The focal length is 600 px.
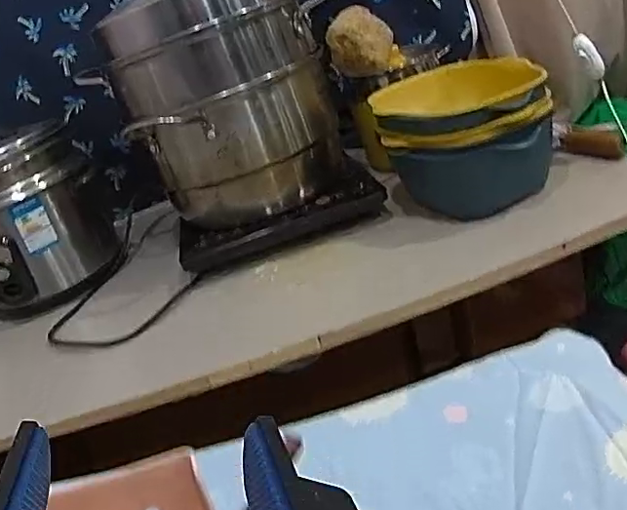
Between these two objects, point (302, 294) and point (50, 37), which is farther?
point (50, 37)

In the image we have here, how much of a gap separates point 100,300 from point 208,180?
0.241m

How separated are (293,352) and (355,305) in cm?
8.3

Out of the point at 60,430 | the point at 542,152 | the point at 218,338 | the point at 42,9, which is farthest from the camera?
the point at 42,9

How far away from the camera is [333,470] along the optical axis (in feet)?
1.444

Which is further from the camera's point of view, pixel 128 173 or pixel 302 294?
pixel 128 173

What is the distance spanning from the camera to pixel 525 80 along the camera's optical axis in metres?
0.717

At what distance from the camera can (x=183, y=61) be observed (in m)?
0.681

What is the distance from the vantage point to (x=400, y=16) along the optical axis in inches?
38.33

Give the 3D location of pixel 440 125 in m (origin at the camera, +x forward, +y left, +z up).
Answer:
(0.644, -0.143, 0.139)

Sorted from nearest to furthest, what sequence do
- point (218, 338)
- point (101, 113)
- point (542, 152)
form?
point (218, 338) → point (542, 152) → point (101, 113)

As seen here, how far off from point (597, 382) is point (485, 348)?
0.317 m

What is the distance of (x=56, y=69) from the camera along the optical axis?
3.188ft

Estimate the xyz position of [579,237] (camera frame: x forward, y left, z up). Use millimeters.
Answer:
(609, -291, 22)

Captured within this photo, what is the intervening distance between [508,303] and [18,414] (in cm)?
60.2

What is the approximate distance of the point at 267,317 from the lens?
642 mm

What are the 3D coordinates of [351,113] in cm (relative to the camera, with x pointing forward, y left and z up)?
(94.9, -6.7, 22.2)

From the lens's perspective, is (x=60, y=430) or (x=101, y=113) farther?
(x=101, y=113)

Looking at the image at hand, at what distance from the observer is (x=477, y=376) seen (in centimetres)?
49.6

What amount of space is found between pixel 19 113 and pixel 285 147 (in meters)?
0.562

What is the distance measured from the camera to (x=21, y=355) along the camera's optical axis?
2.376 feet

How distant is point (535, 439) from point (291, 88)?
500 mm

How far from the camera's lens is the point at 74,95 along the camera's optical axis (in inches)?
39.29
